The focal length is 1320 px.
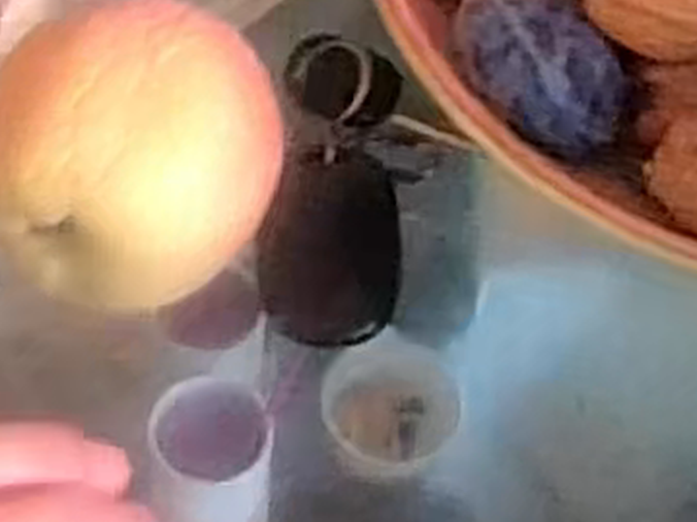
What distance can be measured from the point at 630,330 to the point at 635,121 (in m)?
0.694

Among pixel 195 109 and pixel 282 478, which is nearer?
pixel 195 109

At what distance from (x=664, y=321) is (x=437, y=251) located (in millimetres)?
185

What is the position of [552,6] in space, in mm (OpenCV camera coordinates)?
(51, -64, 332)

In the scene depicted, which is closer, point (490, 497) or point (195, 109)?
point (195, 109)

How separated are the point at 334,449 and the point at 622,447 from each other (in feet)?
0.754

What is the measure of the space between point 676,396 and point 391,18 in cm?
70.4

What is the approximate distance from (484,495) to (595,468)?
92 mm

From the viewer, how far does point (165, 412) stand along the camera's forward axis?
78.4 cm

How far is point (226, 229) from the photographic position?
0.998ft

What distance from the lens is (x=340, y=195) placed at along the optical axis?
0.342 m

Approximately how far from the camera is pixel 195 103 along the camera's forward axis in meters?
0.291

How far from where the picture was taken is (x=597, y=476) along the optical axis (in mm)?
1029

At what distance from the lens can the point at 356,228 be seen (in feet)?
1.108

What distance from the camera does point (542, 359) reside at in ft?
3.436

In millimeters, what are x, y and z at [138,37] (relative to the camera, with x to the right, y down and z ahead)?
(-47, -50, 294)

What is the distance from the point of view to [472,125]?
0.334 m

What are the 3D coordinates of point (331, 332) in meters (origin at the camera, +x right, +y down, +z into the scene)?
(-0.004, 0.018, 0.325)

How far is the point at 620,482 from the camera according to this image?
101.9 centimetres

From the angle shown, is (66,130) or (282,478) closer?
(66,130)

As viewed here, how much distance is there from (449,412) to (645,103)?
0.754 meters
